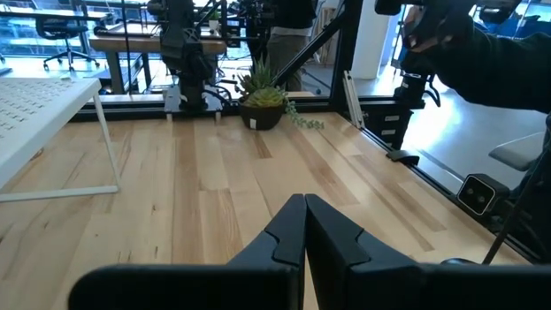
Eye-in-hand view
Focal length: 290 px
Question: Estimate how far the spot at (x=94, y=87) lies from the spot at (x=220, y=237) in the physical scene. (Unit: meters) A rough figure will do.
Answer: 0.23 metres

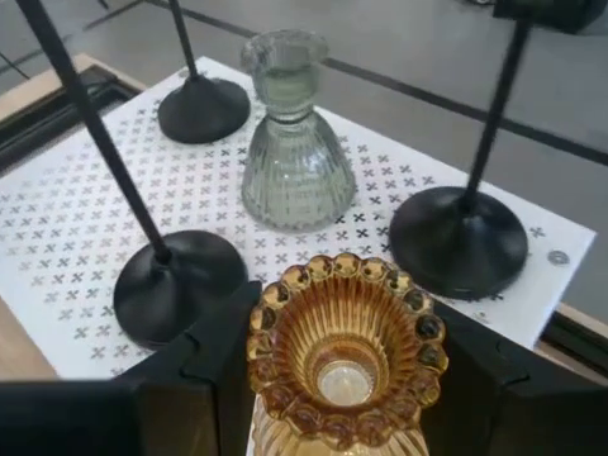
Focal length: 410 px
Question: Estimate how far the spot at (x=226, y=341) lies from the spot at (x=436, y=356) in the physical scene. (Unit: meters) A rough figure will do.
Answer: 0.04 metres

